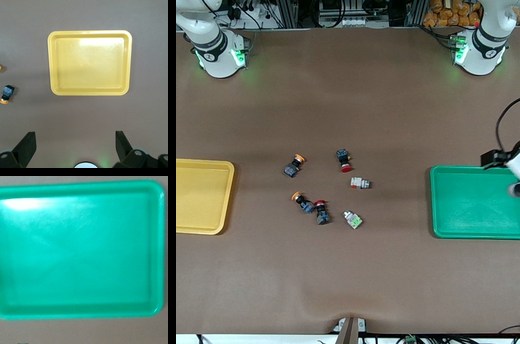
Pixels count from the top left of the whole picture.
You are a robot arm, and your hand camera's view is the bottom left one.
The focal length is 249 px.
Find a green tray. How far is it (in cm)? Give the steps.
Location: (161, 251)
Opposite edges: (67, 183), (72, 317)
Apparent span = √((72 − 67)² + (317 − 183)²) = 134 px
Real span ≈ 25.1 cm
Depth = focal length × real span ÷ apparent span = 249 × 25.1 ÷ 134 = 46.6 cm
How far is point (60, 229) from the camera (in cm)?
46.2
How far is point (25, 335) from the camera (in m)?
0.52
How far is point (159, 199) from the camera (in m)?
0.42
